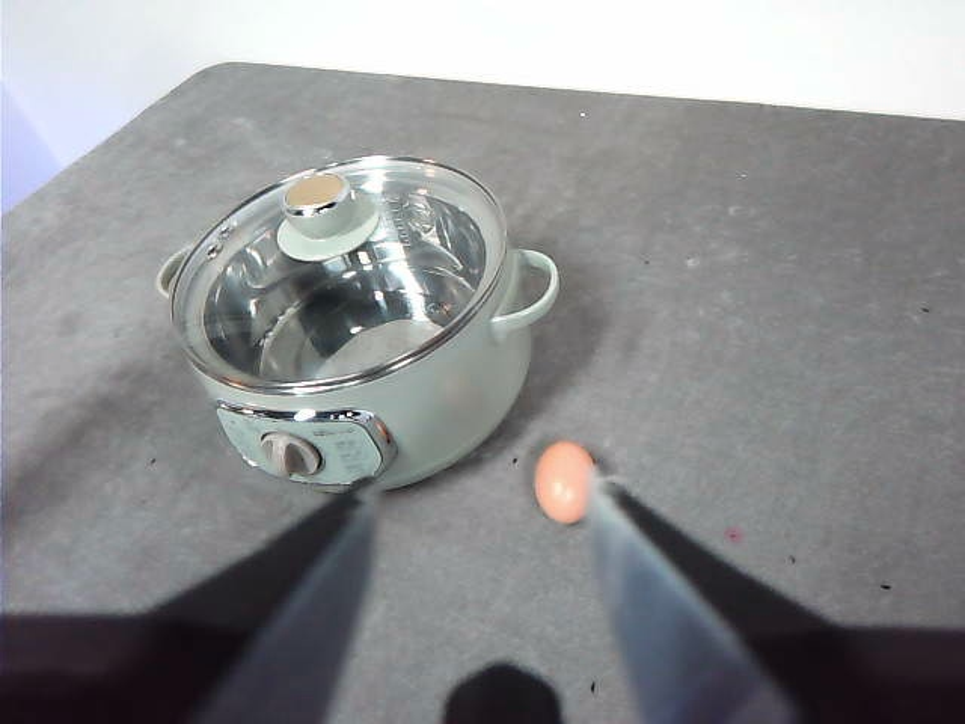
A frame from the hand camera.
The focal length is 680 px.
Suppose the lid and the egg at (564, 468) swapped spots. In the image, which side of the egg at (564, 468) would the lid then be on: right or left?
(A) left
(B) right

B

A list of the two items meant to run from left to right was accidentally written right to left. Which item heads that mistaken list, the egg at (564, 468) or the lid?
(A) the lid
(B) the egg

B

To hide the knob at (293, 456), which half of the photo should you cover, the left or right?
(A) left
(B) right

A

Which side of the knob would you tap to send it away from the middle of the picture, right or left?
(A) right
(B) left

A

